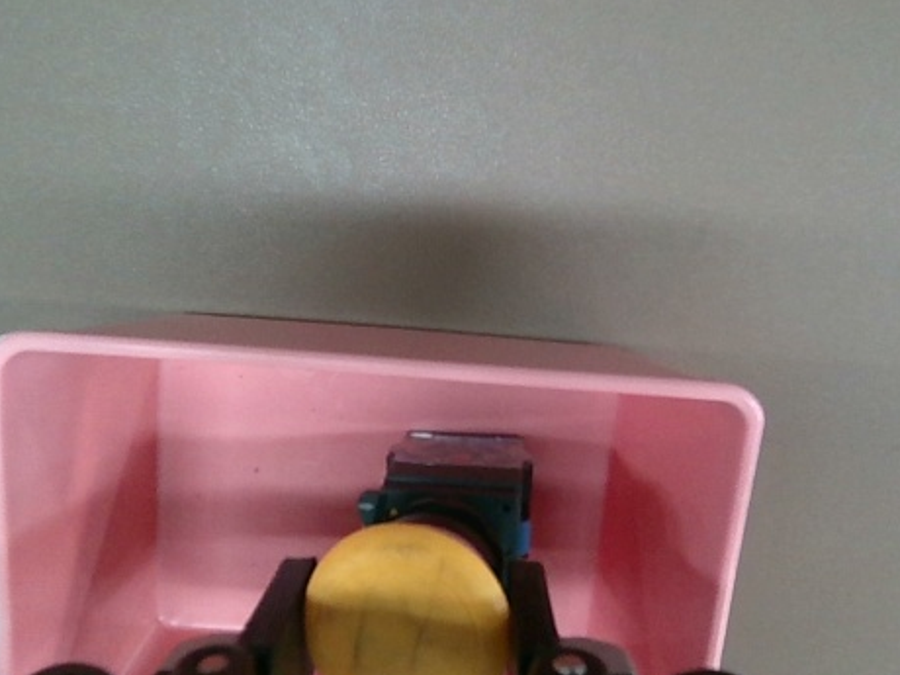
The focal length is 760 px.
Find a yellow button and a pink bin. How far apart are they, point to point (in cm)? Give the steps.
Yellow button: at (407, 611), depth ≈ 13.4 cm
Pink bin: at (177, 454), depth ≈ 21.0 cm
Difference in the image plane ≈ 7.2 cm
Depth difference = 21.0 − 13.4 = 7.6 cm
Straight-line distance = √(difference in the image plane² + depth difference²) = √(7.2² + 7.6²) = 10.5 cm
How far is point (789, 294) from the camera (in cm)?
21.5
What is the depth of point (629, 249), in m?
0.209
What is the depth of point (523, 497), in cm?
18.5
